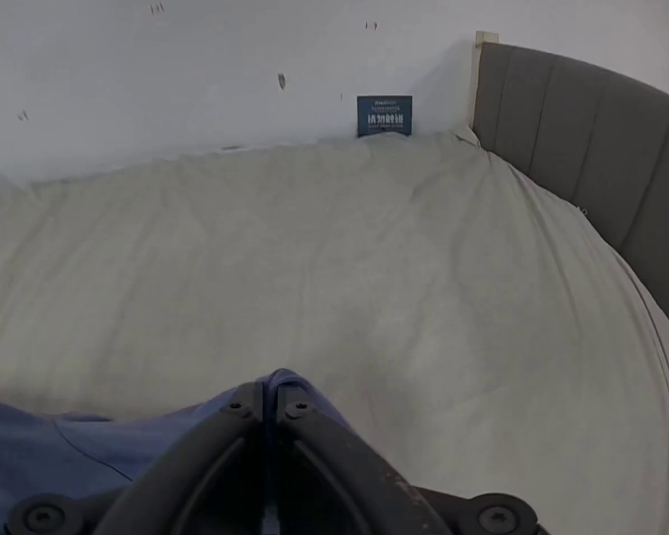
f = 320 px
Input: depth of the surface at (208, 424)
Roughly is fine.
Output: The camera is 0.08 meters from the surface at (208, 424).
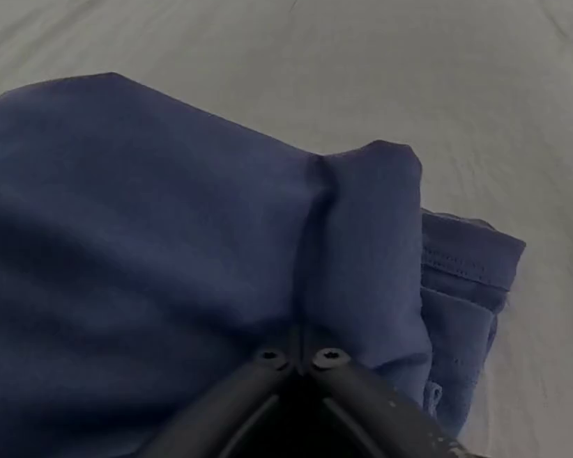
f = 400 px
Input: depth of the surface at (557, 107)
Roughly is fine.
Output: The camera is 0.19 meters from the surface at (557, 107).
